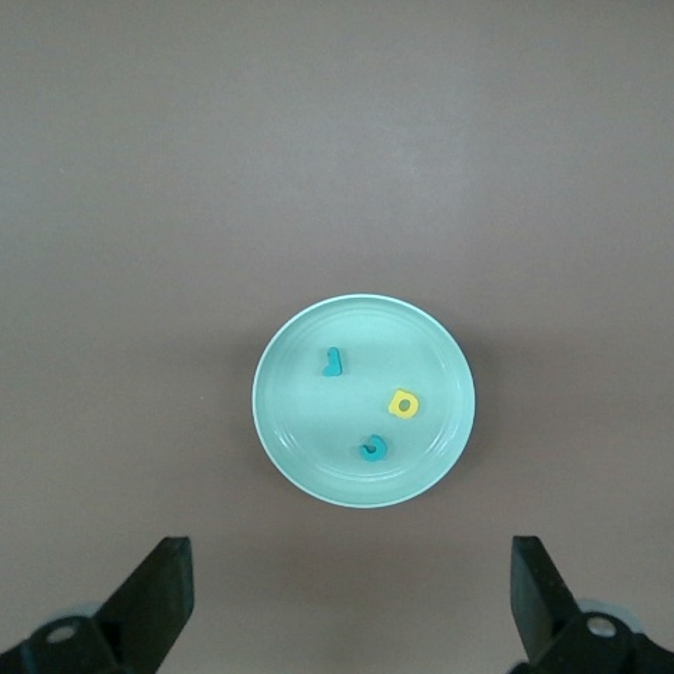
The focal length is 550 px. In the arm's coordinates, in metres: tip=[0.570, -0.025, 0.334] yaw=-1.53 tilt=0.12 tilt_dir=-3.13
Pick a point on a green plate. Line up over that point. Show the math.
Green plate: pixel (308, 421)
Spot straight below the gripper: (377, 334)
Error right in the picture ≈ -0.066 m
Error up in the picture ≈ -0.081 m
Picture right, in the arm's axes = (cos(yaw), sin(yaw)) = (cos(-1.53), sin(-1.53)) = (0.041, -0.999)
Picture up, in the arm's axes = (-sin(yaw), cos(yaw)) = (0.999, 0.041)
Move = error right * picture right + error up * picture up = -0.066 * (0.041, -0.999) + (-0.081) * (0.999, 0.041) = (-0.084, 0.063) m
Goal = tip + move = (0.570, -0.025) + (-0.084, 0.063) = (0.486, 0.038) m
Distance to move = sqrt((-0.084)^2 + 0.063^2) = 0.105 m
Lined up before moving (within 0.02 m)? 0.105 >= 0.02, so no
